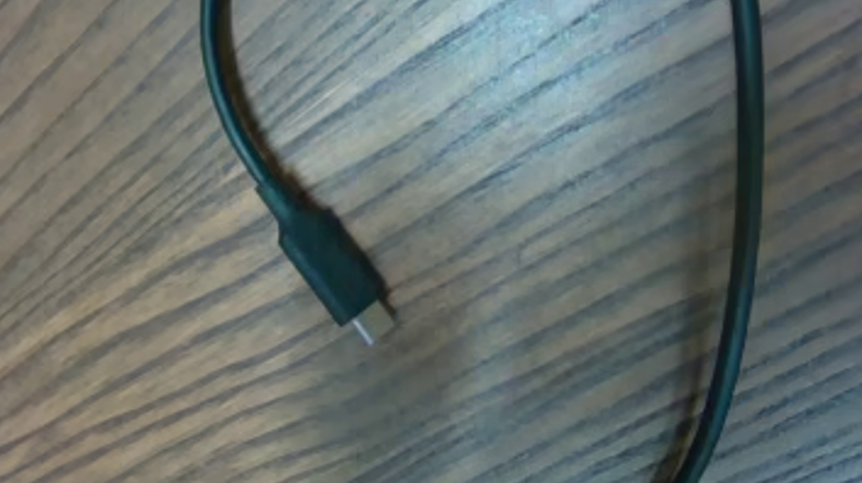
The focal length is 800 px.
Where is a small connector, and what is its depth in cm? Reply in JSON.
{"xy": [333, 262], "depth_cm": 16.9}
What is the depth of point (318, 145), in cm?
16.8
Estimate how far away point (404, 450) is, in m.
0.177
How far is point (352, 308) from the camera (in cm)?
16.9
